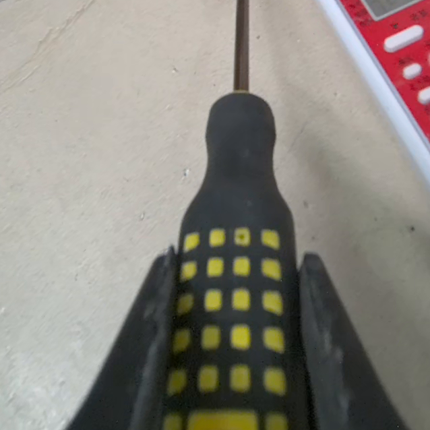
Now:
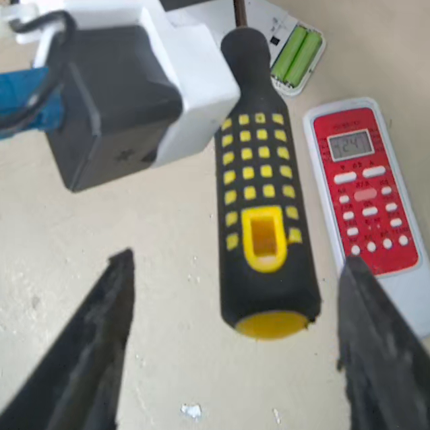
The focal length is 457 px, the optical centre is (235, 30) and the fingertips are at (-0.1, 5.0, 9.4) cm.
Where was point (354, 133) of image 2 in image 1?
out of view
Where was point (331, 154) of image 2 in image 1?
[370, 12]
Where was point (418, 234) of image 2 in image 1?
out of view
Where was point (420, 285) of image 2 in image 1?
out of view
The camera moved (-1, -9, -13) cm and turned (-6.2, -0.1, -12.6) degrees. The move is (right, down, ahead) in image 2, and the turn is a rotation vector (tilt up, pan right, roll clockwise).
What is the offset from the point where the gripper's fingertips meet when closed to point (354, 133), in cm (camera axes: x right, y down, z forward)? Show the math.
Same point in image 1: out of view, so can't triangulate
Depth by eye ~ 30.6 cm
Right of the camera ~ 7.9 cm
Down from the camera ~ 6.5 cm
Offset = (right, down, depth) - fingertips = (7.9, 6.5, 30.6) - (-0.1, 5.0, 9.4) = (8.0, 1.5, 21.2) cm
Would the fingertips close on that exact spot? no
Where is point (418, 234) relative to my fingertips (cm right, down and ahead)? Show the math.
Same point in image 1: out of view, so can't triangulate
Depth by eye ~ 27.5 cm
Right of the camera ~ 11.0 cm
Down from the camera ~ 11.6 cm
Offset = (right, down, depth) - fingertips = (11.0, 11.6, 27.5) - (-0.1, 5.0, 9.4) = (11.1, 6.6, 18.1) cm
Would the fingertips close on that exact spot? no
